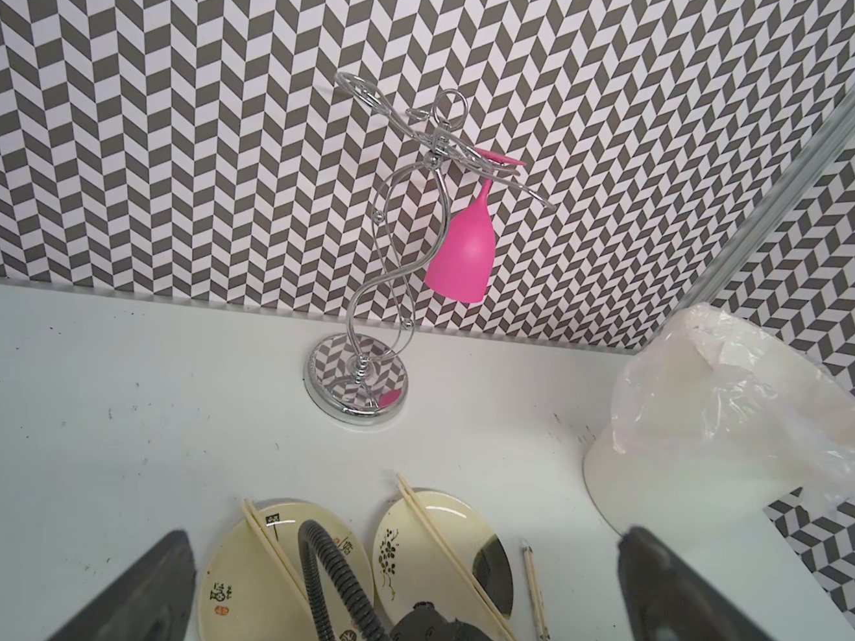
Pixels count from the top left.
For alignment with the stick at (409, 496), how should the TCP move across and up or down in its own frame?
Right by 2.7 centimeters, down by 32.5 centimeters.
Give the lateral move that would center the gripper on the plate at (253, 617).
Left by 11.6 centimeters.
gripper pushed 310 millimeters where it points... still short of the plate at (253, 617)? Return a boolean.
False
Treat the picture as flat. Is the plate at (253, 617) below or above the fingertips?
Below.
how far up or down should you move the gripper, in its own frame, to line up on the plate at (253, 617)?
Down by 31.4 centimeters.
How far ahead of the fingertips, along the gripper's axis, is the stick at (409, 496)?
~28.6 centimeters.
